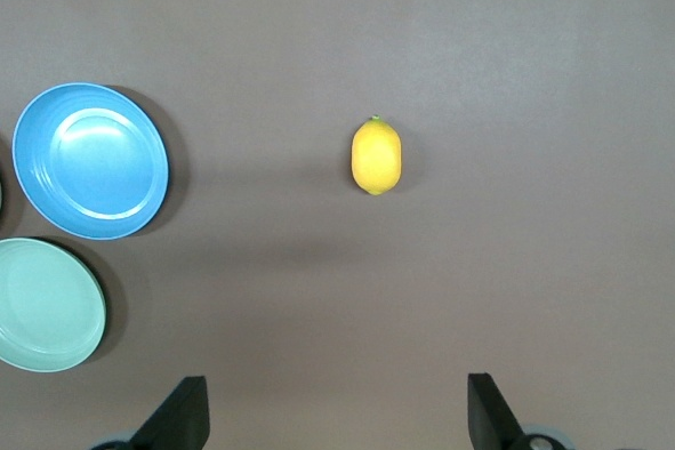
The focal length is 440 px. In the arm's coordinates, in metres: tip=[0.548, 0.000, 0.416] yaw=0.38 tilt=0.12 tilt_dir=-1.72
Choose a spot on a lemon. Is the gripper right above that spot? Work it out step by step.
Lemon: pixel (377, 143)
Spot straight below the gripper: (376, 194)
Gap right in the image ≈ 0.004 m
Gap up in the image ≈ 0.069 m
Image right, in the arm's axes = (cos(yaw), sin(yaw)) = (cos(0.38), sin(0.38)) = (0.929, 0.371)
Image up, in the arm's axes = (-sin(yaw), cos(yaw)) = (-0.371, 0.929)
Move = gap right × image right + gap up × image up = 0.004 × (0.929, 0.371) + 0.069 × (-0.371, 0.929) = (-0.022, 0.066) m
Goal = tip + move = (0.548, 0.000) + (-0.022, 0.066) = (0.526, 0.066) m
Length of the move = √((-0.022)² + 0.066²) = 0.070 m
Lined up (within 0.02 m)? 0.070 ≥ 0.02, so no
